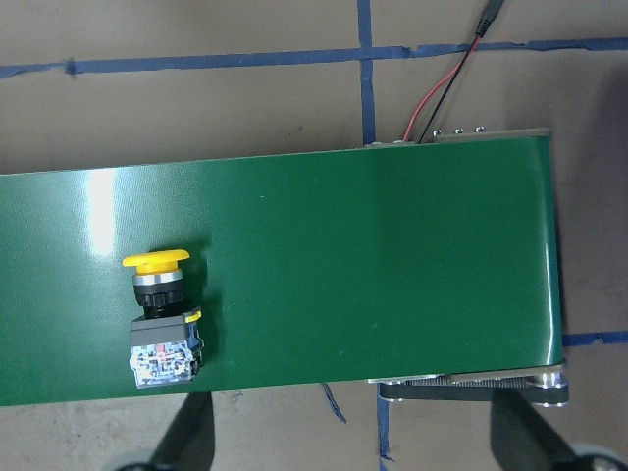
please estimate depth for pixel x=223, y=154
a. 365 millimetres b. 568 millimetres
a
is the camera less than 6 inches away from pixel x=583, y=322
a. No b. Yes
a
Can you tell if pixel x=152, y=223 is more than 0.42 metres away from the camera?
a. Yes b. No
b
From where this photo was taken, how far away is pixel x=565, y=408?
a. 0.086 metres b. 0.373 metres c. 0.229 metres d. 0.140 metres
b
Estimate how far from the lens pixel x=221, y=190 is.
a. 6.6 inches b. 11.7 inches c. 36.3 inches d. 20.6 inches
b
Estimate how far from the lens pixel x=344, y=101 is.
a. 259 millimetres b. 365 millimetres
b
